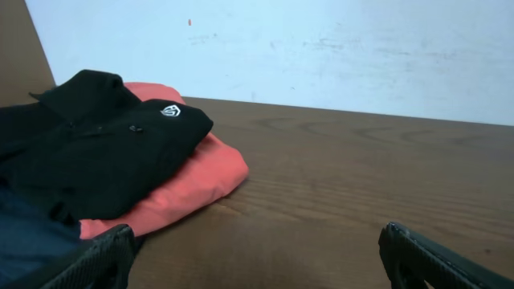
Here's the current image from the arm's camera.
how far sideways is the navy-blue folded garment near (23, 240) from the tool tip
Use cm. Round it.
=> left 20
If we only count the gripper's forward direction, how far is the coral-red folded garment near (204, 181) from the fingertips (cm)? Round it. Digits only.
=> 19
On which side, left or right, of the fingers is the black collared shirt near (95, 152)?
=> left
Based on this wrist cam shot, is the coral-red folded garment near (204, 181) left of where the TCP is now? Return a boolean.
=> True
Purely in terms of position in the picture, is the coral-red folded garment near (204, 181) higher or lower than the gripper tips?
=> Higher
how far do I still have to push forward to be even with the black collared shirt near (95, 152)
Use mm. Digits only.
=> 144
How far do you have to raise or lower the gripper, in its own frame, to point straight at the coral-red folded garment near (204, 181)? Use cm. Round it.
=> down 10
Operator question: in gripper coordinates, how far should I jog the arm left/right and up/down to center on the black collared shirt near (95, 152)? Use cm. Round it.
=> left 15; down 4
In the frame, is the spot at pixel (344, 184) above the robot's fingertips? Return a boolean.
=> True
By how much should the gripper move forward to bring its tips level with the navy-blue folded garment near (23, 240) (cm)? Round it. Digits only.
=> 9
